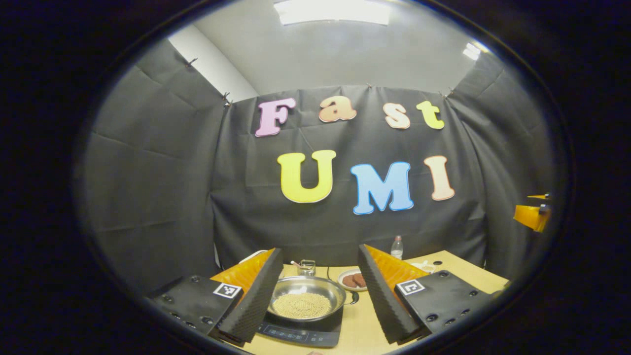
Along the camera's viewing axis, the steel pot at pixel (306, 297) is 0.452 m out.
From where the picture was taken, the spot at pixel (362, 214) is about 0.857 m away.
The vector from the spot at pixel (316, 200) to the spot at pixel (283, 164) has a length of 0.324 m.
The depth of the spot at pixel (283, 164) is 0.967 m.
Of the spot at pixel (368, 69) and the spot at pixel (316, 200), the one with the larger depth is the spot at pixel (368, 69).
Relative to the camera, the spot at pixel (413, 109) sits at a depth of 0.942 m.
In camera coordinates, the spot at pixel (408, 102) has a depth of 0.956 m.
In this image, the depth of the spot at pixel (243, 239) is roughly 0.903 m.
